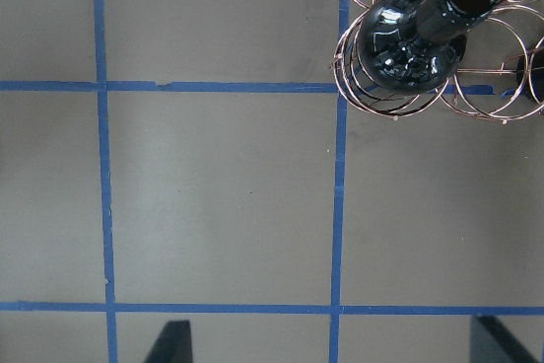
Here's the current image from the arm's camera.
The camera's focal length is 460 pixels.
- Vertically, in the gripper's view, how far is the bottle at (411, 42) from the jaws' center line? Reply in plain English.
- In the eye-in-hand camera, the up/down gap between the gripper's aim and the bottle at (411, 42) is 4.6 in up.
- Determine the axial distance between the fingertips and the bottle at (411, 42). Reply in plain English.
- The remaining forward travel before the fingers are even with the bottle at (411, 42) is 5.0 in.
